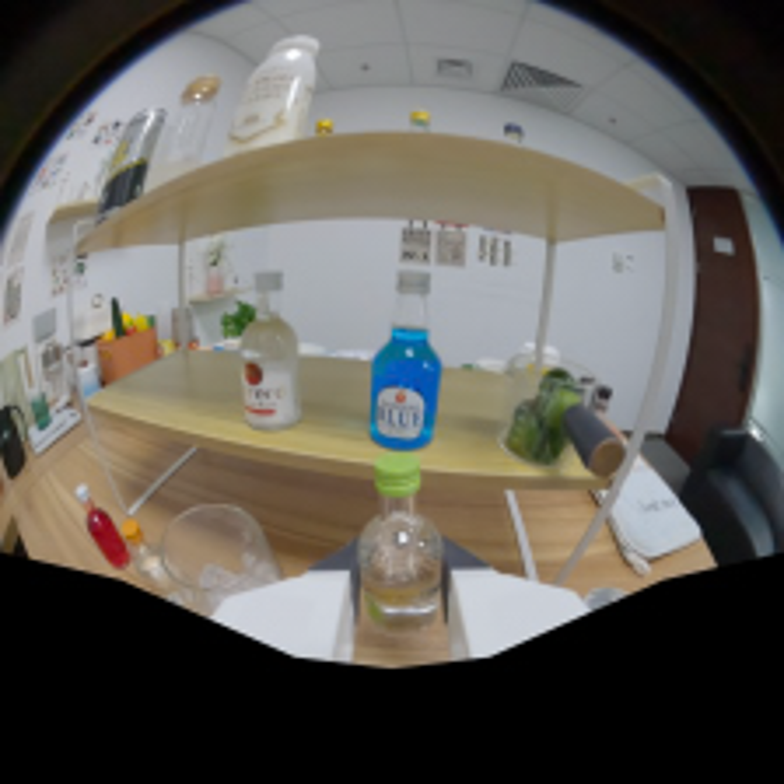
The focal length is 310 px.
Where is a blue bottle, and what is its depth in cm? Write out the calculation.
Pixel: (407, 372)
Edge pixels: (376, 362), (439, 362)
Span in the image = 439 - 376 = 63 px
True span ≈ 3.4 cm
Depth = focal length × true span / span in the image = 310 × 3.4 / 63 = 16.7 cm
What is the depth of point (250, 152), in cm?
10.1
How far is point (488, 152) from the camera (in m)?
0.098
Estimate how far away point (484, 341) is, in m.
1.911
